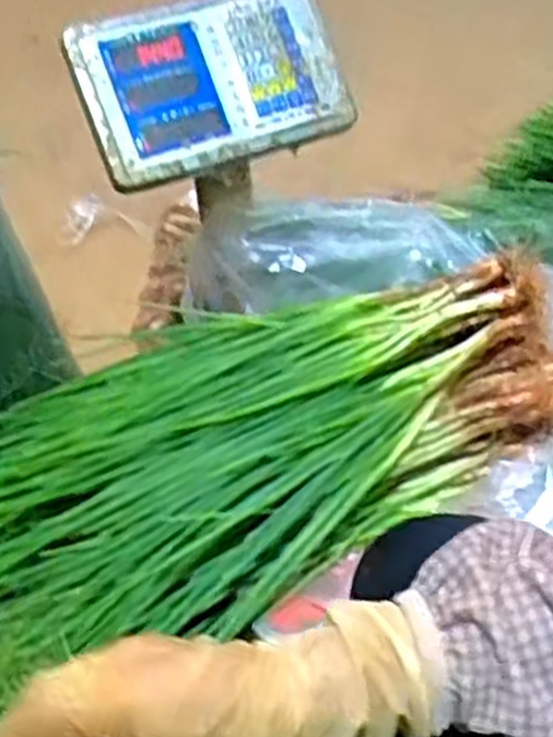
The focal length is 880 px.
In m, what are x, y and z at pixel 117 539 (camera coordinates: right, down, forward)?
(-0.127, 0.137, 0.697)

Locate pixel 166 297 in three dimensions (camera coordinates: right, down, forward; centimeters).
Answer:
(-14.9, -9.6, 120.3)

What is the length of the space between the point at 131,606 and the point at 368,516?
0.664 feet

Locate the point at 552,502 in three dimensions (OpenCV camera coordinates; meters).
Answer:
(0.203, 0.099, 0.635)

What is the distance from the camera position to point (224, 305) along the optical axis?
3.026 feet

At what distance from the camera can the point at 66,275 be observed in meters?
1.655

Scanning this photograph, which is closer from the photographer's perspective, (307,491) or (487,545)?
(487,545)

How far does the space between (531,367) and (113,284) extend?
40.69 inches

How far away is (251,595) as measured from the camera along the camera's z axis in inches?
27.19

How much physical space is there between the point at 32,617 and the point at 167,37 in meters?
0.522

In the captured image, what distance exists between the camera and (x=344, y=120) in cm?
84.5

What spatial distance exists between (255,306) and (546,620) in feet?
2.020

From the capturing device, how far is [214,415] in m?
0.743

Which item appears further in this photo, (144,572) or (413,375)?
(413,375)

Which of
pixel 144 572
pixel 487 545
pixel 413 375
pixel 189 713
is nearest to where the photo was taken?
pixel 189 713

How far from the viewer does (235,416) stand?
0.738m

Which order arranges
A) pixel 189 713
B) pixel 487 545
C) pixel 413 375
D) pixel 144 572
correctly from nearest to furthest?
pixel 189 713
pixel 487 545
pixel 144 572
pixel 413 375

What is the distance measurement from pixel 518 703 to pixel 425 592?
0.057m

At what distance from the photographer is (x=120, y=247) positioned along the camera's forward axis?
1.584 metres

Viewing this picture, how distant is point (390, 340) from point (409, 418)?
3.29 inches

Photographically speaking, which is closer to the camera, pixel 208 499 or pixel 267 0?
pixel 208 499

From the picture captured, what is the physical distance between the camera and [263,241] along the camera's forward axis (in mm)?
863

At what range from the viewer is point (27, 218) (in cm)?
161.9
